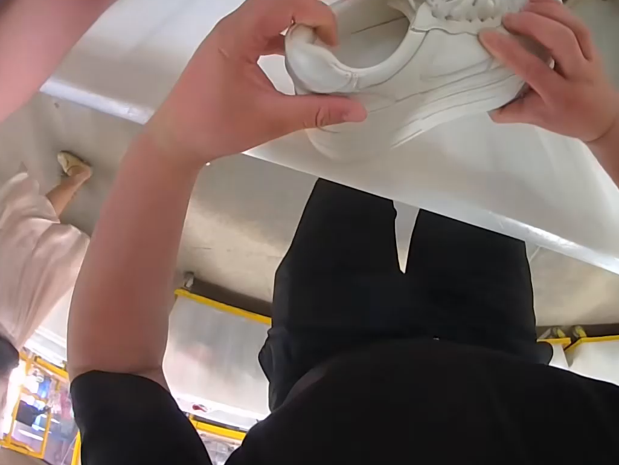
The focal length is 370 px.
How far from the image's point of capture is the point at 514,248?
1.700 feet

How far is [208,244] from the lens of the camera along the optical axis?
2028 mm

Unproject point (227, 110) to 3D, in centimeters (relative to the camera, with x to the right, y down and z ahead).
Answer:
(-5.0, -7.0, 20.8)

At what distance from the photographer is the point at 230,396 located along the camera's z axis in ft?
7.196

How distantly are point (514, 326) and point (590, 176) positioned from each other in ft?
0.865

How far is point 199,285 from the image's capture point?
7.626 feet

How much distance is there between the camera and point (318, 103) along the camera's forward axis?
0.214 m

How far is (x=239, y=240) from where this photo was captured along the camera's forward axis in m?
1.938

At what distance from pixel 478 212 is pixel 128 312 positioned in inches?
14.68

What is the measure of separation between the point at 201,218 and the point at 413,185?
163.4cm

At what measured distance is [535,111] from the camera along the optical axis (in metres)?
0.260

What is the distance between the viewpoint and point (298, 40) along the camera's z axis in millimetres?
192

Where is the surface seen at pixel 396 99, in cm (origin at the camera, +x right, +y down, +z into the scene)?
(5.8, -9.1, 23.8)

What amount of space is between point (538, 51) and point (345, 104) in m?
0.165

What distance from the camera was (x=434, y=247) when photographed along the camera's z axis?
1.916 feet

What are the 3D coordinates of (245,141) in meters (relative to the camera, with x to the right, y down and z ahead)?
(-0.042, -0.057, 0.229)
